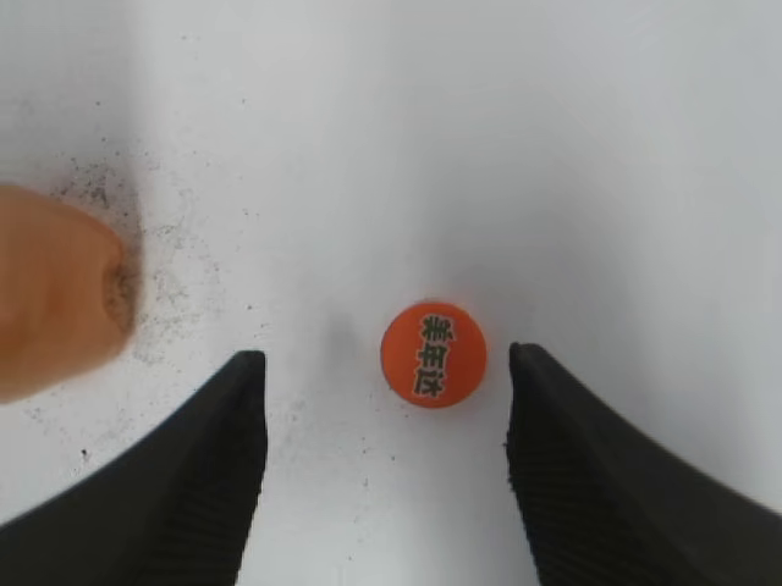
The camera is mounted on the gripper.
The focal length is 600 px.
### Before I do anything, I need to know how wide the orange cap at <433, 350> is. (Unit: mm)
27

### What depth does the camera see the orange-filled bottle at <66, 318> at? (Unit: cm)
15

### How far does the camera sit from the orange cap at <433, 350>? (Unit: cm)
16

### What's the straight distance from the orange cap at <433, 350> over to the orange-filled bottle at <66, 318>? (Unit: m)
0.09

